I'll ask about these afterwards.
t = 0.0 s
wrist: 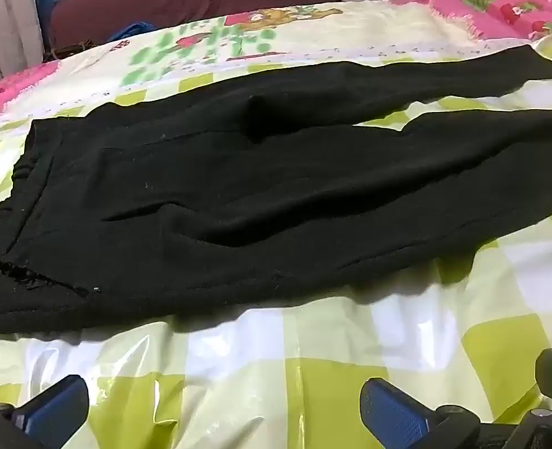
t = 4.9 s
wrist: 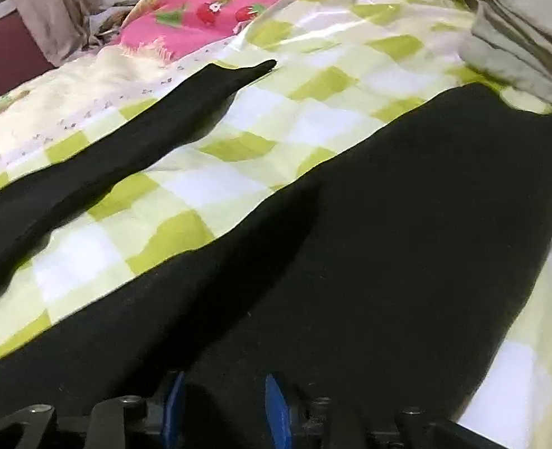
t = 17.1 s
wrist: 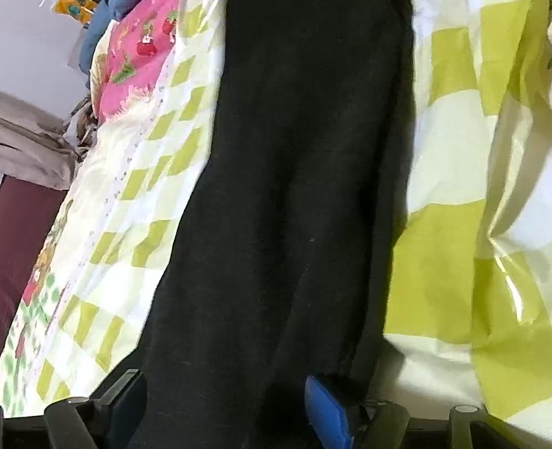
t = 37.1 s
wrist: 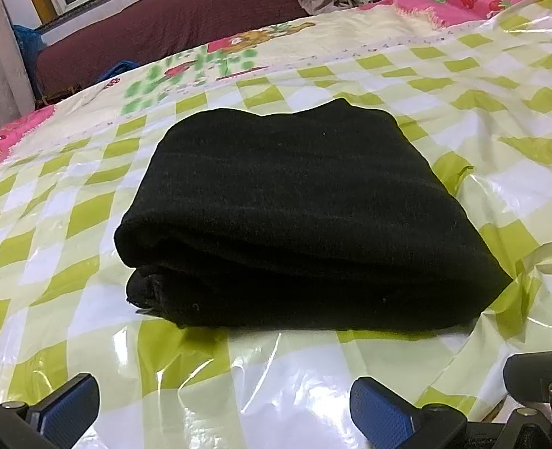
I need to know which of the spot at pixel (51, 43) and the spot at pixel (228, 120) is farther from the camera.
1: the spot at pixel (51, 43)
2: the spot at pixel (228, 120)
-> 1
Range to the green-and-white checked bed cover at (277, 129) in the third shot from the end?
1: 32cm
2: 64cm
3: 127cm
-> 1
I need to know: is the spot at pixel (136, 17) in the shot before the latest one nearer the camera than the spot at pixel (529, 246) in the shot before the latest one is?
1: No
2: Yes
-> 1
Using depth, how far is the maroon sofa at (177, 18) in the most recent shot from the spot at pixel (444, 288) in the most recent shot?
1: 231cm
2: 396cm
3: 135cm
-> 1
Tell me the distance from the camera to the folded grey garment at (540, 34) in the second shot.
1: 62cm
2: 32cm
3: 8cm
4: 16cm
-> 2
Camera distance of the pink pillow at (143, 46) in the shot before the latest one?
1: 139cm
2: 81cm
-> 2
